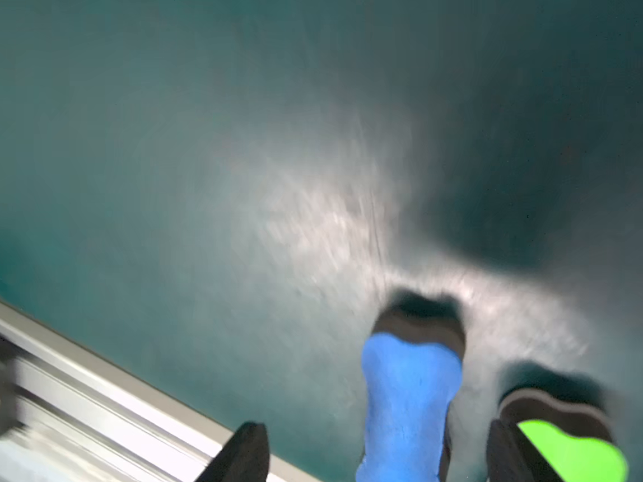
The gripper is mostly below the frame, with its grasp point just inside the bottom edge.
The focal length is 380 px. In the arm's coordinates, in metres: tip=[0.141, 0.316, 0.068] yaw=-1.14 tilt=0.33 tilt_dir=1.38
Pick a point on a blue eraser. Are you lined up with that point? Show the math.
Blue eraser: pixel (410, 374)
Going straight down, the gripper lands at: (409, 360)
Gap right in the image ≈ 0.001 m
Gap up in the image ≈ -0.005 m
Image right, in the arm's axes = (cos(yaw), sin(yaw)) = (cos(-1.14), sin(-1.14)) = (0.418, -0.909)
Image up, in the arm's axes = (-sin(yaw), cos(yaw)) = (0.909, 0.418)
Move = gap right · image right + gap up · image up = 0.001 · (0.418, -0.909) + (-0.005) · (0.909, 0.418) = (-0.004, -0.003) m
Goal = tip + move = (0.141, 0.316) + (-0.004, -0.003) = (0.137, 0.313) m
Length of the move = √((-0.004)² + (-0.003)²) = 0.005 m
Lined up (within 0.02 m)? 0.005 < 0.02, so yes
